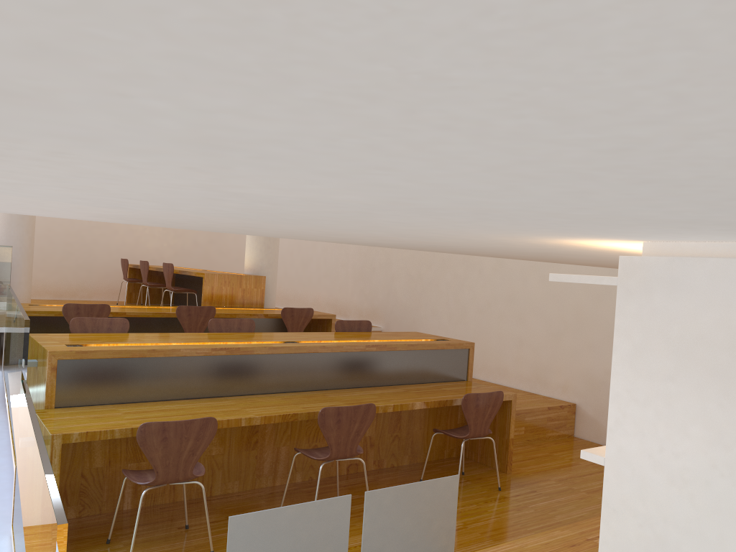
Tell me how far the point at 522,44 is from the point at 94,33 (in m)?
0.16

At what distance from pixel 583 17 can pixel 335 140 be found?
0.76ft

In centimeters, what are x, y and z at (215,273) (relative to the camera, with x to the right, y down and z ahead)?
(-175, -3, 734)

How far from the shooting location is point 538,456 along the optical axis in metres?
5.30

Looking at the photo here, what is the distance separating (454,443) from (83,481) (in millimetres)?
2786

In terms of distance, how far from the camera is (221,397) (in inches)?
158

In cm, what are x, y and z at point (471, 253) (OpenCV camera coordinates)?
(38, -8, 235)

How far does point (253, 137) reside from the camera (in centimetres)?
42

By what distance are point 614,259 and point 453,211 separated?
4.46 feet

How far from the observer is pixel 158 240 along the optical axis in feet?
34.4

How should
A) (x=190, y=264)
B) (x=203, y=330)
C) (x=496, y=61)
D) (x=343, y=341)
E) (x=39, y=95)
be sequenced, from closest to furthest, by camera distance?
(x=496, y=61) < (x=39, y=95) < (x=343, y=341) < (x=203, y=330) < (x=190, y=264)

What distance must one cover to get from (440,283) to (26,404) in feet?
17.9

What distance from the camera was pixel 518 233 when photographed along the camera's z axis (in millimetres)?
1159

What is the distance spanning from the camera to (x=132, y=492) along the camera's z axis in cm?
366

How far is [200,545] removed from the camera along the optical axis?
3.25 metres

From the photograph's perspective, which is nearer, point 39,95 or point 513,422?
point 39,95

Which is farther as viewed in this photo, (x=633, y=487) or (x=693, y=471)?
(x=633, y=487)

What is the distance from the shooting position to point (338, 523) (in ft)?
7.27

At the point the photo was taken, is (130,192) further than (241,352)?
No

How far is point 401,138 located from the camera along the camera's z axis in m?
0.39

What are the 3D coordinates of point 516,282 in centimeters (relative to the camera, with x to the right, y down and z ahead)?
(157, 7, 675)

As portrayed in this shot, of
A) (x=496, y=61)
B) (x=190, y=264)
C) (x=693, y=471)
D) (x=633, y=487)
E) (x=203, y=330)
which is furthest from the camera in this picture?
(x=190, y=264)

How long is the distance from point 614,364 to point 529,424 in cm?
479
